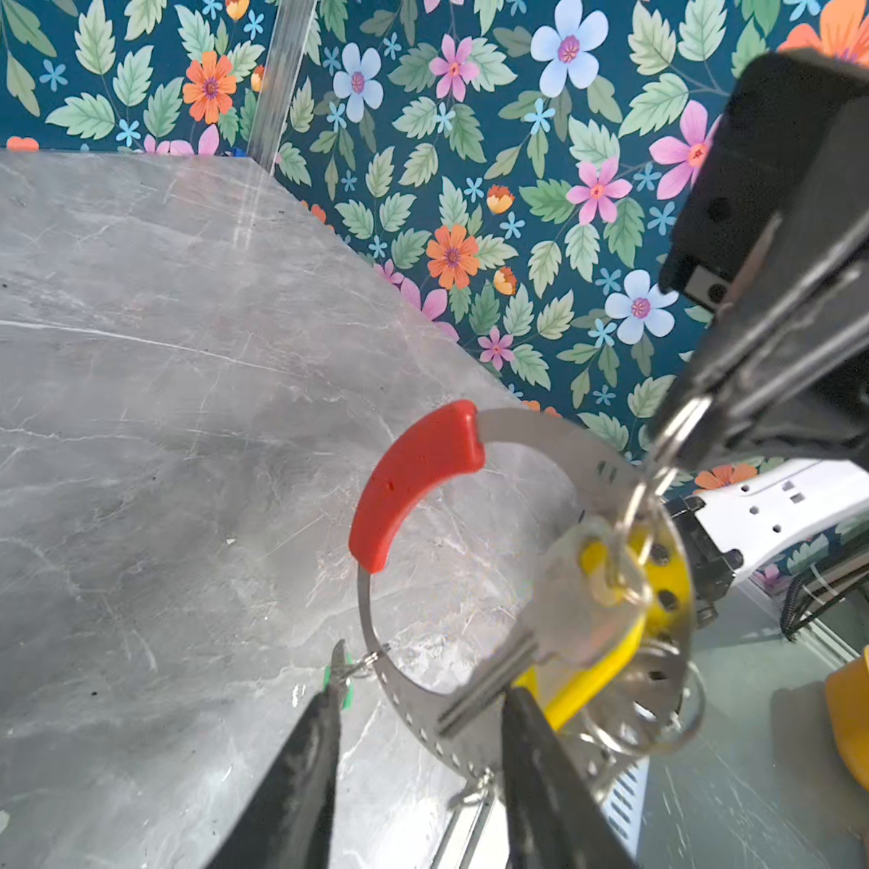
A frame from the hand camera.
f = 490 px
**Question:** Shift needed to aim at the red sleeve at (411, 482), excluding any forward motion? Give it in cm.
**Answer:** left: 0.2 / up: 2.0

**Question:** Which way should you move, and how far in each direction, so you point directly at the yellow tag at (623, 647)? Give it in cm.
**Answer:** right: 3.5 / up: 2.1

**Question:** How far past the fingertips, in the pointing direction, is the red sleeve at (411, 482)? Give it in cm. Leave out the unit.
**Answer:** 5.0

